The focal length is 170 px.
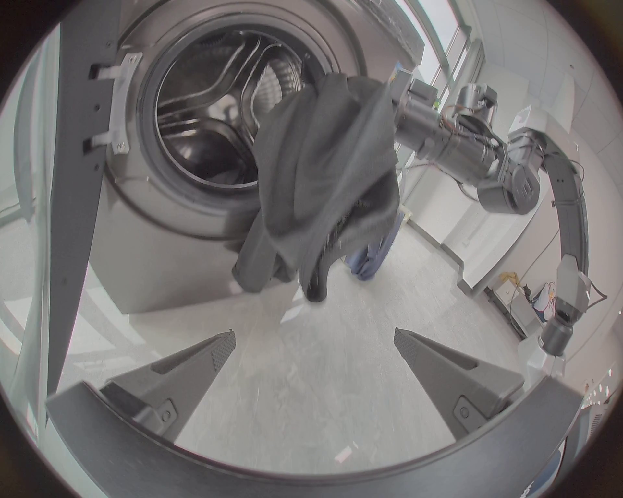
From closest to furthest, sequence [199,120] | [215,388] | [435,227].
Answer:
[215,388] → [199,120] → [435,227]

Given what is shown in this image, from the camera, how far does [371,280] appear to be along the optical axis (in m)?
0.821

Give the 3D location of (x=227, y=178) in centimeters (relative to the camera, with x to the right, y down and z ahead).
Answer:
(-22.0, -18.6, 40.0)

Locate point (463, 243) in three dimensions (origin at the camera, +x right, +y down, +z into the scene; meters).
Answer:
(2.129, -0.075, 1.839)

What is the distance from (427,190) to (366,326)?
2109mm

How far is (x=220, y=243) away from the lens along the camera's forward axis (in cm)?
31.9

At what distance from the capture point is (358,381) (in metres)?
0.407

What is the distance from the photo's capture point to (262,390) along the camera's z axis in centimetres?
31.1

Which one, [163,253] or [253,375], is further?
[253,375]

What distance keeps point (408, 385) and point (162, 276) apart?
79.7 centimetres

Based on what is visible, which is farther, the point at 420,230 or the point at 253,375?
the point at 420,230

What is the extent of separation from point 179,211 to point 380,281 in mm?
882

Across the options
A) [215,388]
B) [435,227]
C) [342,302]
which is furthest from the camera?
[435,227]

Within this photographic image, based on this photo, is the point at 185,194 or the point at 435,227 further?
the point at 435,227

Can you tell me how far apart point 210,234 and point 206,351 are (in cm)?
28.6

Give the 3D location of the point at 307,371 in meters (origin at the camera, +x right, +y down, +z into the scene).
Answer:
(-0.010, 0.327, 0.386)

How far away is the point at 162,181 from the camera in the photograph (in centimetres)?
18.4

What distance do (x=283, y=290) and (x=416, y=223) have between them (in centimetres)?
224.8

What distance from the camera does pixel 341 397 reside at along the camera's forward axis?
356 millimetres

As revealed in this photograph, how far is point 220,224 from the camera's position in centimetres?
30.1

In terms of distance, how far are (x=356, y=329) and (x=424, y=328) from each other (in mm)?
447

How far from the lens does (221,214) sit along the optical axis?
0.283m

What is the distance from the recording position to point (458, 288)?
135.9 centimetres
